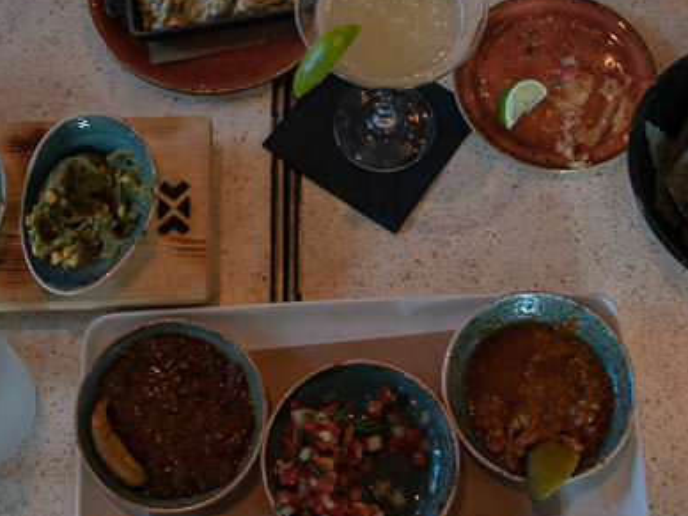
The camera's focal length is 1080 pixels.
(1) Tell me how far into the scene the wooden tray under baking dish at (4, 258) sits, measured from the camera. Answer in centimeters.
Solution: It's about 71.3 centimeters away.
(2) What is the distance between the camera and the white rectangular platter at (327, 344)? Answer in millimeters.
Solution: It's 698 millimeters away.
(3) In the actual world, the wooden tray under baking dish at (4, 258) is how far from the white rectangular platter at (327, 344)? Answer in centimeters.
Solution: They're about 22.2 centimeters apart.
